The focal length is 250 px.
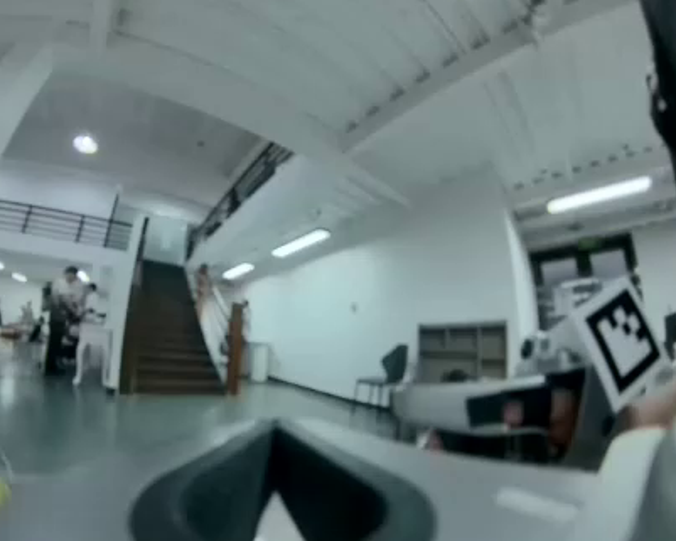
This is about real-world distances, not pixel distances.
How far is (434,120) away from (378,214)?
5.454 feet

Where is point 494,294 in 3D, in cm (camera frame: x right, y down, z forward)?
(157.7, 20.7, 248.4)

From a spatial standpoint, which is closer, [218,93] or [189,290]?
[218,93]

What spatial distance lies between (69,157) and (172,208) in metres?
3.35

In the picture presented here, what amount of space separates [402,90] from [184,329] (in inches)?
176.12

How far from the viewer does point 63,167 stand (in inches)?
162.50

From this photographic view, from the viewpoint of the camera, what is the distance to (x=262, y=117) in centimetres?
172.9

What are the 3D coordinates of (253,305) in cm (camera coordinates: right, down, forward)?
(-191.0, 80.8, 554.9)

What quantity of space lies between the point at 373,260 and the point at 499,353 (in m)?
1.94

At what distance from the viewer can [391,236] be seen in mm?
3490

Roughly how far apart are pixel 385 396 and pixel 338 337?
1.12m

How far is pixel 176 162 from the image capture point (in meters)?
5.98

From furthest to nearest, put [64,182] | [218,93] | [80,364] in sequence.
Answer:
1. [64,182]
2. [80,364]
3. [218,93]

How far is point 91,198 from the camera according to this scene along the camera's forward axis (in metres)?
4.75

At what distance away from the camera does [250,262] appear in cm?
553.7

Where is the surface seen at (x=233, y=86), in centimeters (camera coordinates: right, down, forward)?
(-68.2, -137.7, 156.1)

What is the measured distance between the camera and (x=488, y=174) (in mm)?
2727

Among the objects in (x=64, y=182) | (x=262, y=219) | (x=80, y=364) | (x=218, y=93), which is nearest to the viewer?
(x=218, y=93)

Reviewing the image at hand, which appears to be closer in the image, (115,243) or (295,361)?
(295,361)

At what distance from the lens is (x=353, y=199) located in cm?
352.9

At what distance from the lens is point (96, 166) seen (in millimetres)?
4693

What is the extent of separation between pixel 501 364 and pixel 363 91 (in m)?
2.67

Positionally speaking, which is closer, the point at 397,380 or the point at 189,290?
the point at 397,380
